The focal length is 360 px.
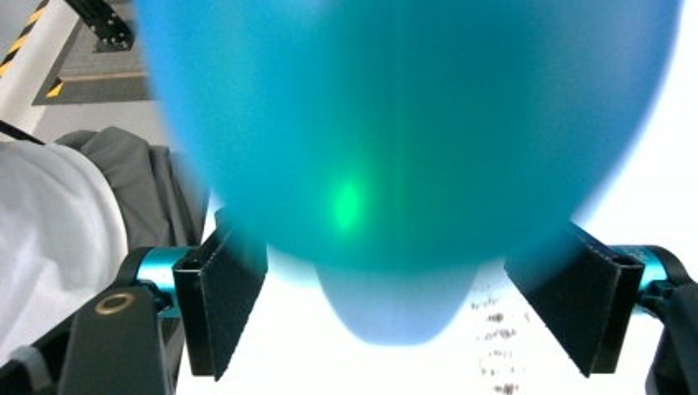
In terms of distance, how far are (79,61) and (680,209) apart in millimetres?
1934

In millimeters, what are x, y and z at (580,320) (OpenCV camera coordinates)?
(47, 25, 72)

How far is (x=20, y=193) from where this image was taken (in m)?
0.276

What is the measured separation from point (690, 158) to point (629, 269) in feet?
1.051

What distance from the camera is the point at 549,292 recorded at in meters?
0.081

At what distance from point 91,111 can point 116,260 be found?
4.536 ft

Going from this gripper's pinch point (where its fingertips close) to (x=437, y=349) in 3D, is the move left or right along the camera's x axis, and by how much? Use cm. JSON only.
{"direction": "right", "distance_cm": 5.5}

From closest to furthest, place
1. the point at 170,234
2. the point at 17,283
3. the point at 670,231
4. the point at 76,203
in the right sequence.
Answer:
the point at 17,283 → the point at 670,231 → the point at 76,203 → the point at 170,234

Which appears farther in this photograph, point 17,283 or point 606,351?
point 17,283

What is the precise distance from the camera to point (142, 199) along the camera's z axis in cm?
36.0

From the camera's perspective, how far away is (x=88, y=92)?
1.431 metres

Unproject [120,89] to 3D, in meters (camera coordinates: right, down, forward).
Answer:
(-0.899, -0.424, 1.405)

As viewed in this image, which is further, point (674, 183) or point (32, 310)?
point (674, 183)

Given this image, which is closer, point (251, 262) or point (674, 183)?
point (251, 262)

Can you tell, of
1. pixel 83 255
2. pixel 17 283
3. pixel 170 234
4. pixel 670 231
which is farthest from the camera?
pixel 170 234

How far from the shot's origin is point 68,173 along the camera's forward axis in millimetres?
327

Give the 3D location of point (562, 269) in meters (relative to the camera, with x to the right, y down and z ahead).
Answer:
(0.046, 0.015, 0.076)

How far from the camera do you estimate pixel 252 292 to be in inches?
3.69

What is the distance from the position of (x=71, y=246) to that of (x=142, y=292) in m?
0.294

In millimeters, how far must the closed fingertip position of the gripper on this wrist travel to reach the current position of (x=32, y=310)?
276

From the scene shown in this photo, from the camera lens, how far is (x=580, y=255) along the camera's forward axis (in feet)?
0.231

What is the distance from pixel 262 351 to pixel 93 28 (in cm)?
173.5

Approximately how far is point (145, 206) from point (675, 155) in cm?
47.7

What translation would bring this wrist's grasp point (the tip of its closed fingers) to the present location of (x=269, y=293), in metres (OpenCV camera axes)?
(-0.073, 0.072, 0.179)

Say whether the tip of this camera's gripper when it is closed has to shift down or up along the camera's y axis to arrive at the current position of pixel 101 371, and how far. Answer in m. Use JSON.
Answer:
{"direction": "down", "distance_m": 0.017}

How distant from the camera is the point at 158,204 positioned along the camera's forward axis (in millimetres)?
364

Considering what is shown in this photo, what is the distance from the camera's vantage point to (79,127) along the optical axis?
1.362m
